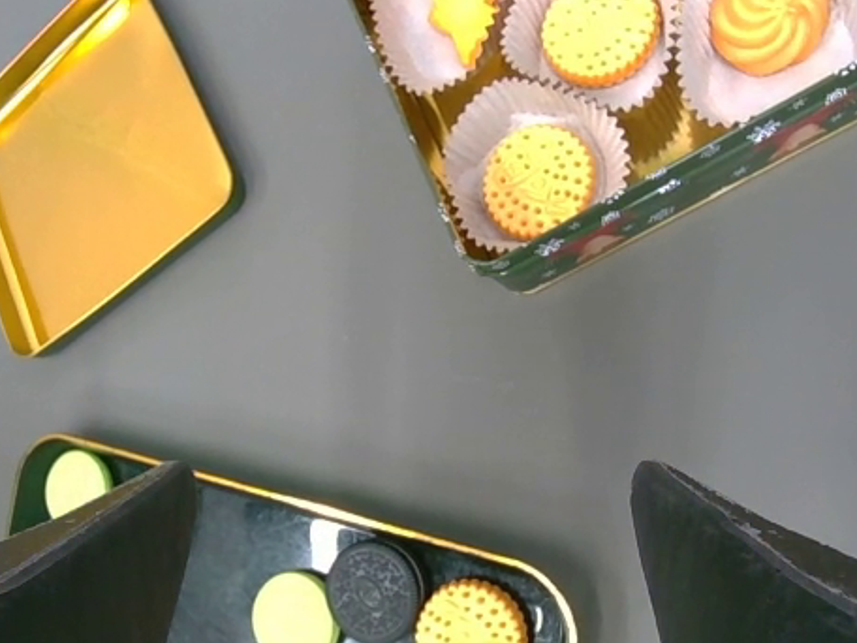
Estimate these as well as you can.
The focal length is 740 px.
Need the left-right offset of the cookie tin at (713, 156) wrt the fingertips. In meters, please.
0.103 m to the right
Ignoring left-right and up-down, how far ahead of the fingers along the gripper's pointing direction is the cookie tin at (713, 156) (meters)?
0.142 m
